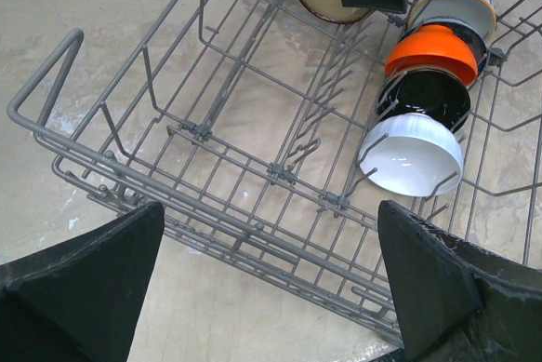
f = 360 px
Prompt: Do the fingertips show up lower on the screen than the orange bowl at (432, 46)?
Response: yes

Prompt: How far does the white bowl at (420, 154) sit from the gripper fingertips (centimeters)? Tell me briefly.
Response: approx 31.5 cm

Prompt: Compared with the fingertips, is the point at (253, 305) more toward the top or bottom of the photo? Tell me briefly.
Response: The point at (253, 305) is nearer the bottom of the photo than the fingertips.

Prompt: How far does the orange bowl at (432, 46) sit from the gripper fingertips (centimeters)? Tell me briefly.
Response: approx 35.4 cm

